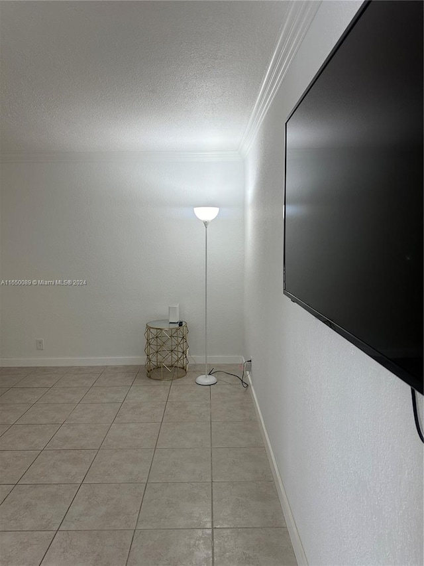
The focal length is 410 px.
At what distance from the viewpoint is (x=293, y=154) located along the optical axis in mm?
1697

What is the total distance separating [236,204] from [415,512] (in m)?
4.05

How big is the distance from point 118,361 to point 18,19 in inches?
141

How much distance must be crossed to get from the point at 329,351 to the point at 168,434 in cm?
206

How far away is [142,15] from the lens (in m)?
1.83

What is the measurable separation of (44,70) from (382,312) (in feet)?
8.05

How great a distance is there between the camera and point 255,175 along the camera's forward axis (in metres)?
3.53

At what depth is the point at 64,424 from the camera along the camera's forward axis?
128 inches

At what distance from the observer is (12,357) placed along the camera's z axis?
4.73m

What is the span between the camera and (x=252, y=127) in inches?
136

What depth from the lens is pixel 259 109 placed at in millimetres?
2996

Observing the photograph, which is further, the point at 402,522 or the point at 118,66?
the point at 118,66

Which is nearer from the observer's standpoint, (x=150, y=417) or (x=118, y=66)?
(x=118, y=66)

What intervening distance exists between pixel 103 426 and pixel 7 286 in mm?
2337

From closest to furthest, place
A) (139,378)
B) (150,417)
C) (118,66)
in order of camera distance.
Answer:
1. (118,66)
2. (150,417)
3. (139,378)

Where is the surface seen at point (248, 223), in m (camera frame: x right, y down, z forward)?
(0.37, -0.60, 4.20)

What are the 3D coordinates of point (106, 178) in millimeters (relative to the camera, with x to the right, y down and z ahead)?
(-1169, -1165, 4582)

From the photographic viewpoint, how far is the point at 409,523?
81 cm

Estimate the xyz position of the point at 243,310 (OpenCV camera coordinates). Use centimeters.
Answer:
(36, 32, 469)

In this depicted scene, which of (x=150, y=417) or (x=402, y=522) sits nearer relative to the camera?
(x=402, y=522)

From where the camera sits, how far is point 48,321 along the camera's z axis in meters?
4.70

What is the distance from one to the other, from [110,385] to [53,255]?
1632 millimetres

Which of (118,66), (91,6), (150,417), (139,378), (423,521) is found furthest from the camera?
(139,378)
